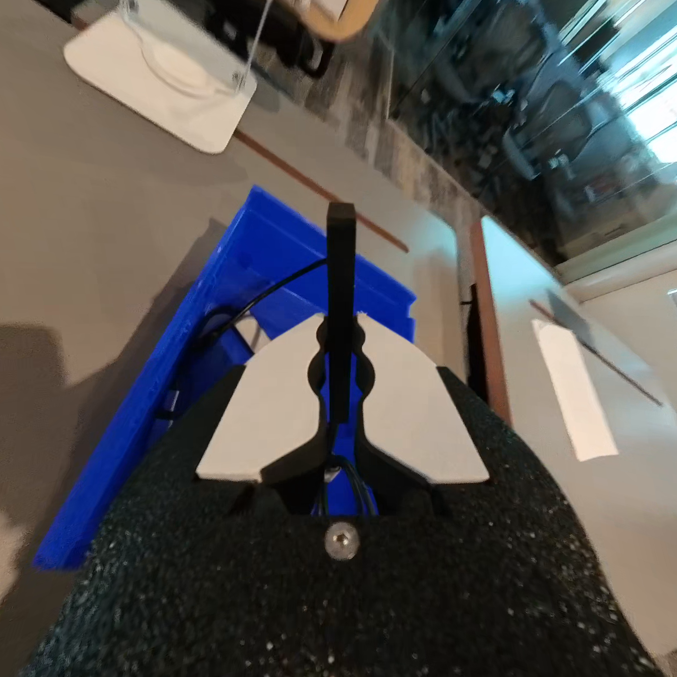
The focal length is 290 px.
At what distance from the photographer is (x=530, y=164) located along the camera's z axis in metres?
2.74

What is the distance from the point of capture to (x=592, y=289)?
339.4 centimetres

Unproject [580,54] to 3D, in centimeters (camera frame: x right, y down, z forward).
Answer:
(259.0, -304.2, 311.3)

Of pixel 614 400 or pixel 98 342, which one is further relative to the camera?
pixel 614 400

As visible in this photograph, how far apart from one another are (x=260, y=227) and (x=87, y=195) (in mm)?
163

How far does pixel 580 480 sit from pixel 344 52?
3.12 meters

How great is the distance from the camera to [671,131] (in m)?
3.40

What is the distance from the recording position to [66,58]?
30.5 cm

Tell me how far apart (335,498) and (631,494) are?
2.306 ft

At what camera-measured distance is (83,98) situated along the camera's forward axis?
305mm

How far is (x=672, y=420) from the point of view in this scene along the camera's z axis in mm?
1060

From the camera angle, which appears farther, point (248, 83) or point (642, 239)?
point (642, 239)

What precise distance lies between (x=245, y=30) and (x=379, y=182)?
0.95m

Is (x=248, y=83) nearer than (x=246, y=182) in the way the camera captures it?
No

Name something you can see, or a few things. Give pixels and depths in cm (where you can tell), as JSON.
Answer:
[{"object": "slim black usb hub", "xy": [340, 255], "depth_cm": 10.4}, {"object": "blue bin", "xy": [149, 386], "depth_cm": 17.8}, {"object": "thin black cable", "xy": [277, 287]}]

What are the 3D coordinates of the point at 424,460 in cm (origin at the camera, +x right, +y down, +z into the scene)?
(2.0, 2.8, 6.7)

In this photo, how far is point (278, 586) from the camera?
44 mm

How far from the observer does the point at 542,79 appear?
258.2 cm
